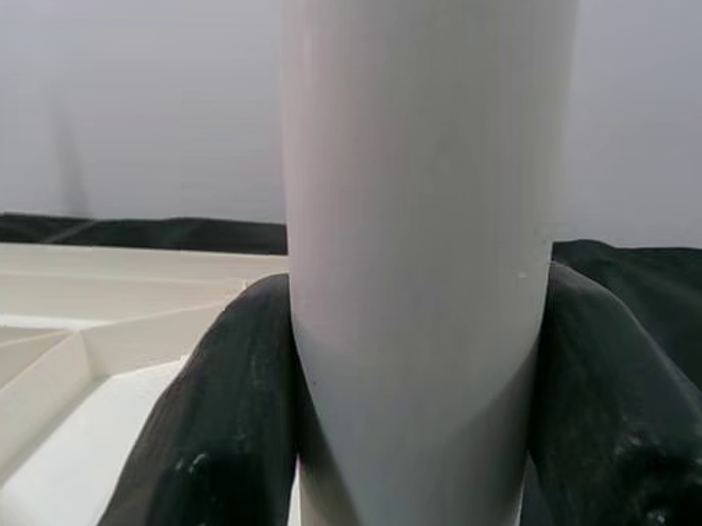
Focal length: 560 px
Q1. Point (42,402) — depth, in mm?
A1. 284

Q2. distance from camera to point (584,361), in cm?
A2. 6

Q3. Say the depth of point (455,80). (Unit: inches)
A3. 2

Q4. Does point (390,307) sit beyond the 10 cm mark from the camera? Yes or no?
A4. No

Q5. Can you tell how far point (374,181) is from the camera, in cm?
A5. 6

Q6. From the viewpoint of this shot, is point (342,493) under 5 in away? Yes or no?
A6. Yes

